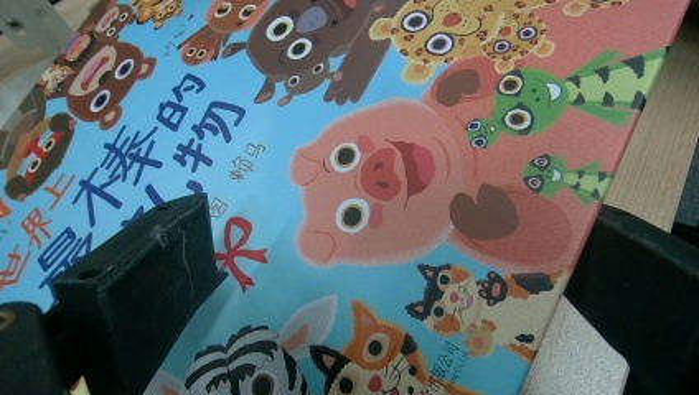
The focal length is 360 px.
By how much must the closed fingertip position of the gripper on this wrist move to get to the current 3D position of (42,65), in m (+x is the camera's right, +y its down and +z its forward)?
(-0.287, -0.126, 0.207)

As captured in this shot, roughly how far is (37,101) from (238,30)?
0.417ft

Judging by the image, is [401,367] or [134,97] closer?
[401,367]

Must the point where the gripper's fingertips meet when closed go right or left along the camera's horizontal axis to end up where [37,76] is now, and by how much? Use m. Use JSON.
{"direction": "left", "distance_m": 0.280}

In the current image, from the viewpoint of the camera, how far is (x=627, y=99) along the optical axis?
75 mm

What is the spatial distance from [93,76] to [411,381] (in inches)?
7.65

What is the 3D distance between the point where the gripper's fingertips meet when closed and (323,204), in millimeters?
27

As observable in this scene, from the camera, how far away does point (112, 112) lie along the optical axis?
0.507 feet

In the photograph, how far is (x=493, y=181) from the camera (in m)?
0.08

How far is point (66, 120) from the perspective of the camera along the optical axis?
16.7 centimetres

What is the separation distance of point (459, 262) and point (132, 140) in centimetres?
13.0

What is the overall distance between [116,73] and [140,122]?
0.04 metres

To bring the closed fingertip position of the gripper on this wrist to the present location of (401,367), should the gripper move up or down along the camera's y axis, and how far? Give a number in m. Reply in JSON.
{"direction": "down", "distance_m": 0.029}

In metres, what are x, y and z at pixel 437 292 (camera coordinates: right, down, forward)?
(0.019, 0.020, 0.076)

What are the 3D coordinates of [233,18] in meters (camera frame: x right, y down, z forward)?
(-0.047, -0.072, 0.144)

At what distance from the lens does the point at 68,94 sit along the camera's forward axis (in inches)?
6.89

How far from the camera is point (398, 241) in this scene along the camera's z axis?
8.2 centimetres

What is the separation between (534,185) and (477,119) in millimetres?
20

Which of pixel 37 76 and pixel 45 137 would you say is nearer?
pixel 45 137

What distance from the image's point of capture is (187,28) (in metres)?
0.15

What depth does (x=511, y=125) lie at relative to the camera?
0.267 feet

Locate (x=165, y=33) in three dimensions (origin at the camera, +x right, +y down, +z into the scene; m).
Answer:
(-0.083, -0.074, 0.161)

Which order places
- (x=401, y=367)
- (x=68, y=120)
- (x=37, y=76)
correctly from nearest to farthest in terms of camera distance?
(x=401, y=367) → (x=68, y=120) → (x=37, y=76)

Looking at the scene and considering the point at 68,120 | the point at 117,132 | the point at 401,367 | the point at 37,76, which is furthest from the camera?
the point at 37,76

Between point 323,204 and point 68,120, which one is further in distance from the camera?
point 68,120

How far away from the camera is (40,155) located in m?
0.17

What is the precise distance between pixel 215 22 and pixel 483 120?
0.12 m
